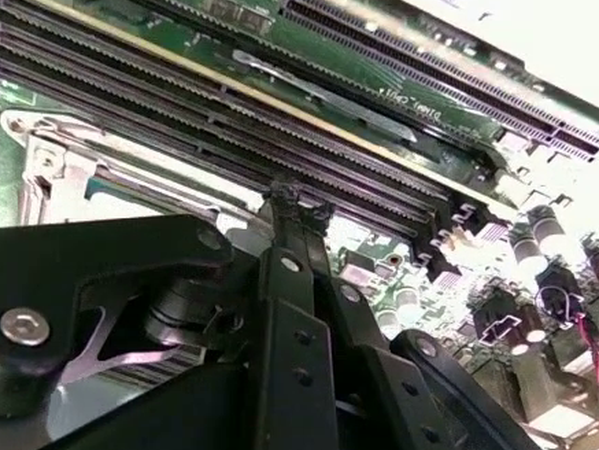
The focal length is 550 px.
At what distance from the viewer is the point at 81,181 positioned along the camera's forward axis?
16.1cm

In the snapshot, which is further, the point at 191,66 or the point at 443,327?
the point at 443,327

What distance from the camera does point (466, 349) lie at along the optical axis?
0.207 meters

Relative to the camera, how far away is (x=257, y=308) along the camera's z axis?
9.7 centimetres

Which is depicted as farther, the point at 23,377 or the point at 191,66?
the point at 191,66

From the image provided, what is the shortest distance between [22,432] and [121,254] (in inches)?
1.34

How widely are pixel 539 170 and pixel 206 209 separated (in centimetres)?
9.7

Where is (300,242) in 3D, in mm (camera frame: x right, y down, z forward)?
(0, 4, 135)

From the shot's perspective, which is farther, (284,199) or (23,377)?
(284,199)

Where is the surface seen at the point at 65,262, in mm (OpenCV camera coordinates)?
(-37, 6, 82)

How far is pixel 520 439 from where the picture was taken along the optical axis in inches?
3.97

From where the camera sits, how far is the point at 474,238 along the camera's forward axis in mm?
152

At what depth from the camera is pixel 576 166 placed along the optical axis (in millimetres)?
159

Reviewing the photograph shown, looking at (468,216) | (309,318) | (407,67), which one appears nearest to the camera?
(309,318)

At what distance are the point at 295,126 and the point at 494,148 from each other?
0.055m

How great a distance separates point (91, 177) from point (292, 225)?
0.066 meters

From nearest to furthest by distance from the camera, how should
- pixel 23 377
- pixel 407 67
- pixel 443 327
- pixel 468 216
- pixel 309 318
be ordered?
pixel 23 377
pixel 309 318
pixel 407 67
pixel 468 216
pixel 443 327

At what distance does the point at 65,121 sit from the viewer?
15.5cm

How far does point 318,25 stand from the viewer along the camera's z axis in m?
0.127

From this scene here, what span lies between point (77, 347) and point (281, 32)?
9.1cm

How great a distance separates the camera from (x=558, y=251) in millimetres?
169

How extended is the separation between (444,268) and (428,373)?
5.6 cm

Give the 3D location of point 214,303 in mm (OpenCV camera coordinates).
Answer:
(-17, 16, 107)
